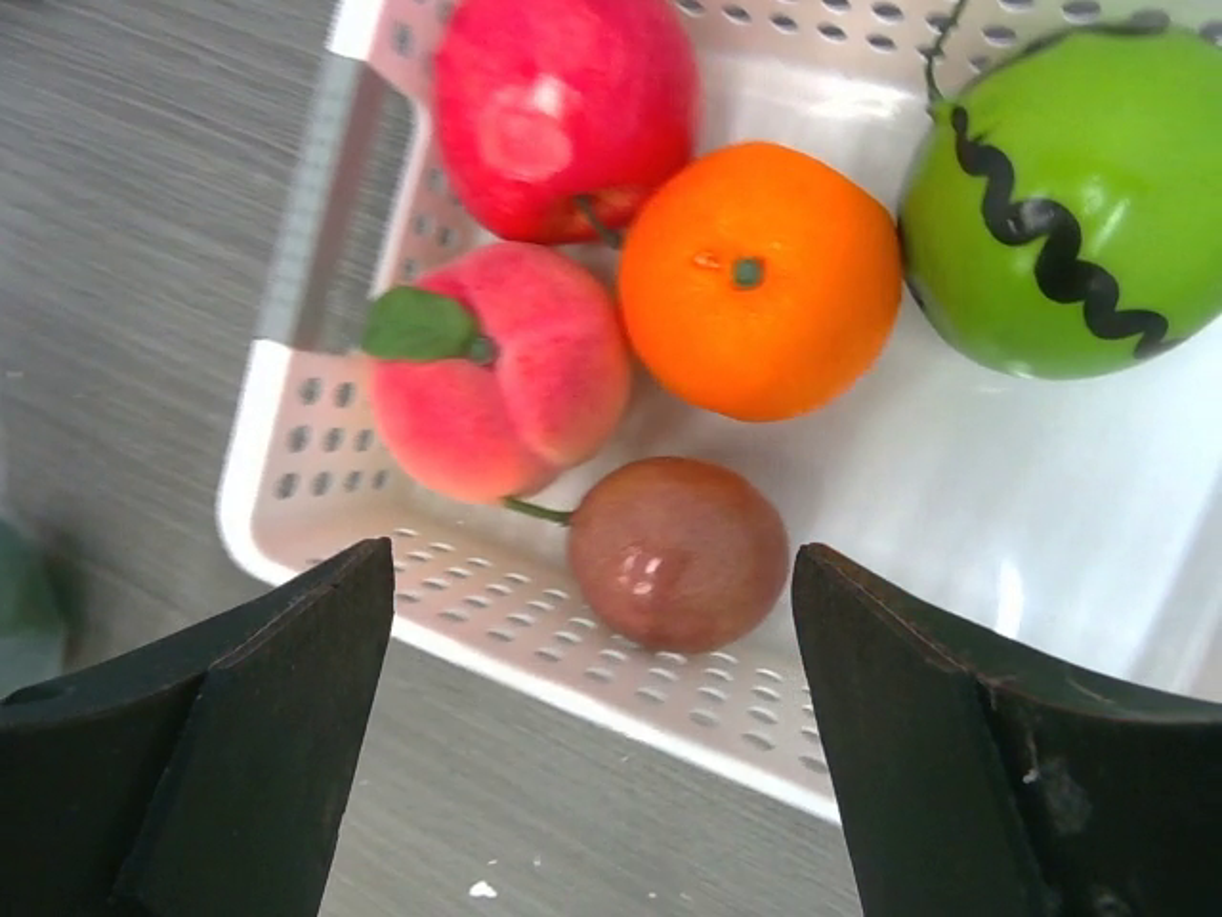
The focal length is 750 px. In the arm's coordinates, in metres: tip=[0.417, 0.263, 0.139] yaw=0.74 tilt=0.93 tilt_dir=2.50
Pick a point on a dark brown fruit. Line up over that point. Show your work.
Dark brown fruit: pixel (676, 545)
Where the gripper would land: (648, 537)
Gap right in the image ≈ 0.007 m
Gap up in the image ≈ -0.003 m
Image right, in the arm's axes = (cos(yaw), sin(yaw)) = (cos(0.74), sin(0.74)) = (0.738, 0.674)
Image up, in the arm's axes = (-sin(yaw), cos(yaw)) = (-0.674, 0.738)
Move = gap right · image right + gap up · image up = 0.007 · (0.738, 0.674) + (-0.003) · (-0.674, 0.738) = (0.007, 0.003) m
Goal = tip + move = (0.417, 0.263) + (0.007, 0.003) = (0.424, 0.266) m
Distance to move = √(0.007² + 0.003²) = 0.008 m
Lined up before the move (within 0.02 m)? 0.008 < 0.02, so yes
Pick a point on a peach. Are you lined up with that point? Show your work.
Peach: pixel (503, 373)
Where the gripper would land: (648, 537)
Gap right in the image ≈ -0.039 m
Gap up in the image ≈ 0.045 m
Image right, in the arm's axes = (cos(yaw), sin(yaw)) = (cos(0.74), sin(0.74)) = (0.738, 0.674)
Image up, in the arm's axes = (-sin(yaw), cos(yaw)) = (-0.674, 0.738)
Move = gap right · image right + gap up · image up = -0.039 · (0.738, 0.674) + 0.045 · (-0.674, 0.738) = (-0.059, 0.007) m
Goal = tip + move = (0.417, 0.263) + (-0.059, 0.007) = (0.358, 0.270) m
Distance to move = √((-0.059)² + 0.007²) = 0.059 m
Lined up (within 0.02 m)? 0.059 ≥ 0.02, so no
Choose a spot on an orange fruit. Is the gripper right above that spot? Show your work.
Orange fruit: pixel (760, 276)
Where the gripper would land: (648, 537)
Gap right in the image ≈ 0.032 m
Gap up in the image ≈ 0.065 m
Image right, in the arm's axes = (cos(yaw), sin(yaw)) = (cos(0.74), sin(0.74)) = (0.738, 0.674)
Image up, in the arm's axes = (-sin(yaw), cos(yaw)) = (-0.674, 0.738)
Move = gap right · image right + gap up · image up = 0.032 · (0.738, 0.674) + 0.065 · (-0.674, 0.738) = (-0.020, 0.070) m
Goal = tip + move = (0.417, 0.263) + (-0.020, 0.070) = (0.397, 0.333) m
Distance to move = √((-0.020)² + 0.070²) = 0.073 m
Lined up (within 0.02 m)? 0.073 ≥ 0.02, so no
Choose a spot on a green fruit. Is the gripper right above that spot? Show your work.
Green fruit: pixel (1062, 209)
Where the gripper would land: (648, 537)
Gap right in the image ≈ 0.096 m
Gap up in the image ≈ 0.072 m
Image right, in the arm's axes = (cos(yaw), sin(yaw)) = (cos(0.74), sin(0.74)) = (0.738, 0.674)
Image up, in the arm's axes = (-sin(yaw), cos(yaw)) = (-0.674, 0.738)
Move = gap right · image right + gap up · image up = 0.096 · (0.738, 0.674) + 0.072 · (-0.674, 0.738) = (0.022, 0.118) m
Goal = tip + move = (0.417, 0.263) + (0.022, 0.118) = (0.439, 0.381) m
Distance to move = √(0.022² + 0.118²) = 0.120 m
Lined up (within 0.02 m)? 0.120 ≥ 0.02, so no
